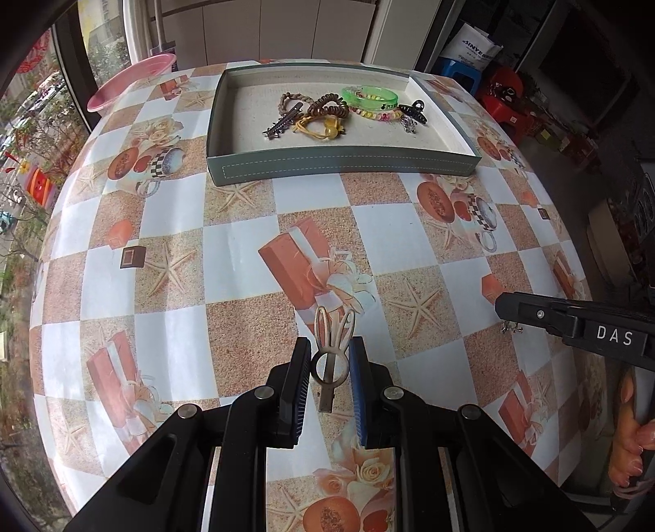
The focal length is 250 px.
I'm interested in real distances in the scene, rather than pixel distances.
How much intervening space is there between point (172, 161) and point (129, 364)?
0.20 m

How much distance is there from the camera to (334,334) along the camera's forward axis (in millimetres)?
132

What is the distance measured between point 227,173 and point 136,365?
17.0cm

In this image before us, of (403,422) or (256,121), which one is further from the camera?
(256,121)

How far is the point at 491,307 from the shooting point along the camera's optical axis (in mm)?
199

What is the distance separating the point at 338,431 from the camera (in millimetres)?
147

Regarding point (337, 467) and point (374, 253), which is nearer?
point (337, 467)

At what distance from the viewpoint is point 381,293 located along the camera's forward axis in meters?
0.19

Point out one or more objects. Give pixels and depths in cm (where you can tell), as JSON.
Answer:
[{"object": "bench", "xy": [246, 254], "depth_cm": 18.2}, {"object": "rabbit-ear hair clip", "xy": [333, 348], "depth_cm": 12.7}, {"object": "green bangle", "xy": [371, 98]}, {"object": "grey tray", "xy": [340, 166], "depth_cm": 21.6}]

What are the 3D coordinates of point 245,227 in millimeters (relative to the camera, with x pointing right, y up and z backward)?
(-68, 42, -190)

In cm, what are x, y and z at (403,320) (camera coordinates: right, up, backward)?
(5.5, -3.0, -18.2)

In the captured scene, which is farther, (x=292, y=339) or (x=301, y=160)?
(x=301, y=160)

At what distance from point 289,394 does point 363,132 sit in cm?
27.3

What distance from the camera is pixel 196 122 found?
23.0 cm

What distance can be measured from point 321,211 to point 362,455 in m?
0.19

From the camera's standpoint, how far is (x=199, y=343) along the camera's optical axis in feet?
0.50

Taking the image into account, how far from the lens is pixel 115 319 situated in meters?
0.14

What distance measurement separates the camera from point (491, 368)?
7.02 inches
